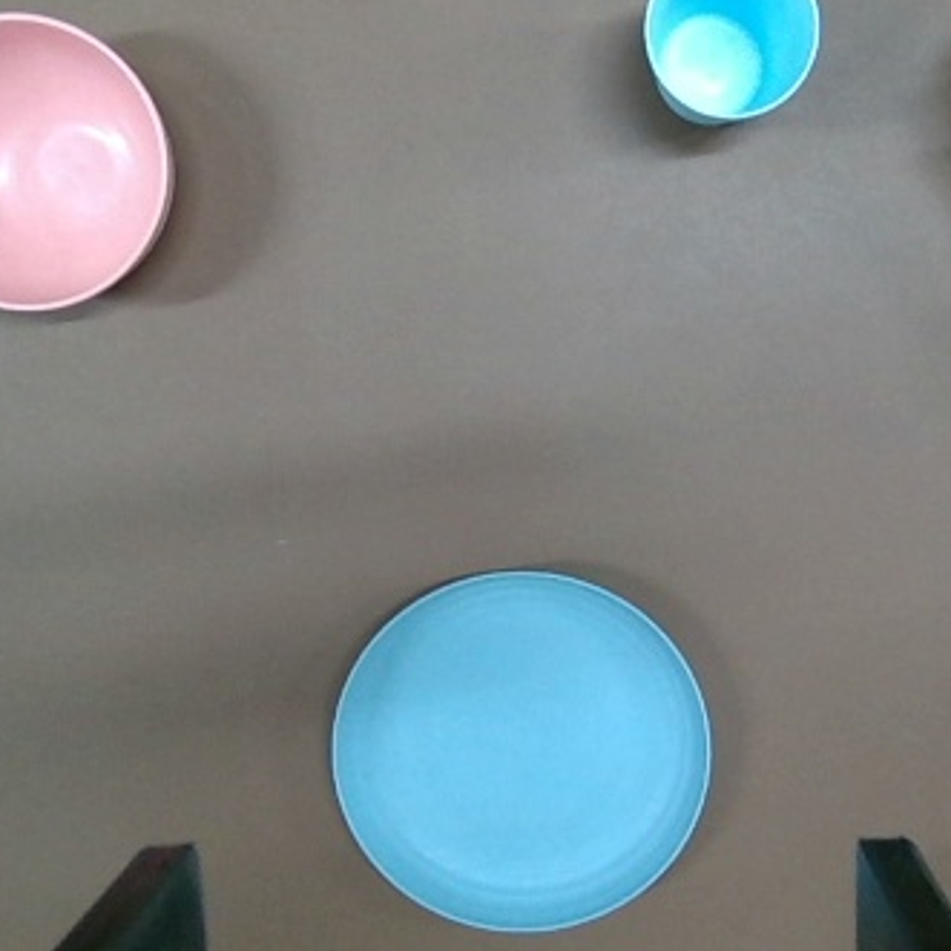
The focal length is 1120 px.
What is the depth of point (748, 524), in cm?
59.2
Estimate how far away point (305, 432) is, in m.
0.58
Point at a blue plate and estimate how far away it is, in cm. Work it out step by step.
Location: (524, 754)
Edge pixels: (331, 752), (711, 752)
Apparent span = 711 - 331 = 380 px
Physical span ~ 20.2 cm
Depth = focal length * physical span / apparent span = 1120 * 20.2 / 380 = 59.5 cm
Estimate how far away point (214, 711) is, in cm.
60.0
